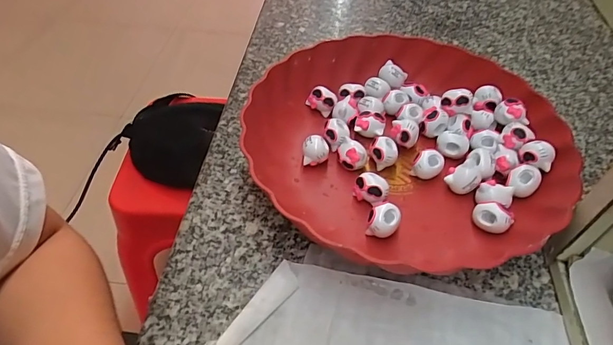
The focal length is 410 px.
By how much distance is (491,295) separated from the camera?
27.2 cm

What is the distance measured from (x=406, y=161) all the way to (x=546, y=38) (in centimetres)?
30.0

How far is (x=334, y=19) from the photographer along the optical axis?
51.9cm

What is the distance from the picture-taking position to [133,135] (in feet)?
2.233

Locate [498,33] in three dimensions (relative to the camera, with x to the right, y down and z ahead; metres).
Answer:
(0.237, -0.172, 0.504)

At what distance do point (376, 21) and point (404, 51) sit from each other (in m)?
0.149

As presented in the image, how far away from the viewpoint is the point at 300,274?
0.905 ft

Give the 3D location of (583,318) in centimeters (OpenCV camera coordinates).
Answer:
(16.7, 8.9, 24.7)

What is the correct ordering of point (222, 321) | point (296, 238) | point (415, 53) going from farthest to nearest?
point (415, 53), point (296, 238), point (222, 321)

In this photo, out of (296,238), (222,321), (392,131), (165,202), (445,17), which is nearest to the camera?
(222,321)

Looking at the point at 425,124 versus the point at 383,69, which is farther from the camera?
the point at 383,69

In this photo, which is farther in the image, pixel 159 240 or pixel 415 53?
pixel 159 240

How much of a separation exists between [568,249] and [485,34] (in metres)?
0.325

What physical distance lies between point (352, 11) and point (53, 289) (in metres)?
0.453

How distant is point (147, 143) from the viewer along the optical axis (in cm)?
67.7

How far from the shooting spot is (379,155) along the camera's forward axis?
0.334 meters

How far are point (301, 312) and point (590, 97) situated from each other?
0.377 metres

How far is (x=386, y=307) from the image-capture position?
0.262 metres

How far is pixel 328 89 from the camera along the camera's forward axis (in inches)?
14.99

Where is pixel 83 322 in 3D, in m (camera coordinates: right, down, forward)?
(-0.123, 0.082, 0.225)

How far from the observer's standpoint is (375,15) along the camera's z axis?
0.526 metres

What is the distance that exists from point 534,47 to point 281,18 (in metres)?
0.309

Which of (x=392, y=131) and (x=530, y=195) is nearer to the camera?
(x=530, y=195)
